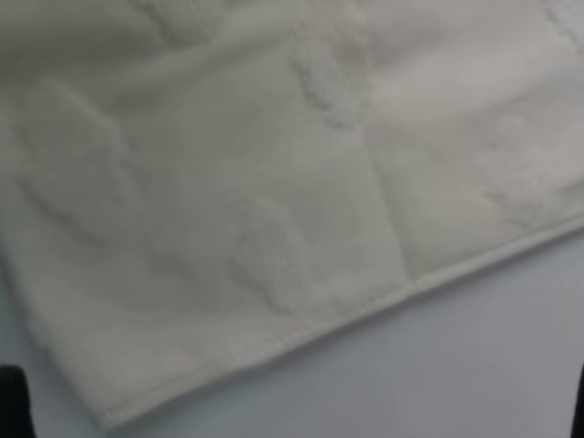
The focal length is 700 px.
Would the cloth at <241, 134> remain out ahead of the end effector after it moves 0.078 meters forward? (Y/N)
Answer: Y
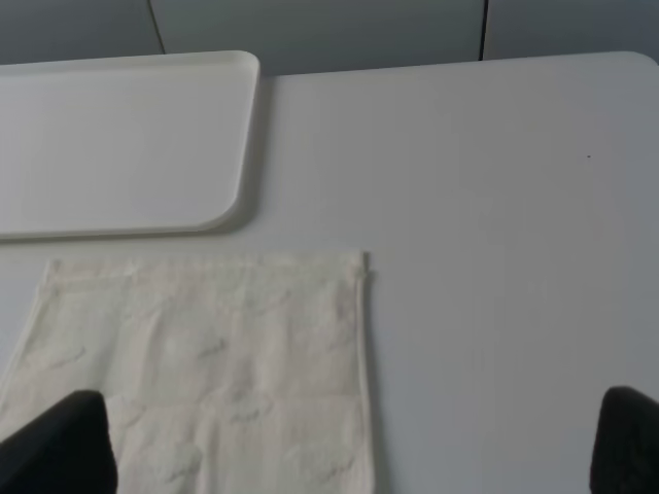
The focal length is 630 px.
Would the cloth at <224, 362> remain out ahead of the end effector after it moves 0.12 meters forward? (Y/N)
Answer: Y
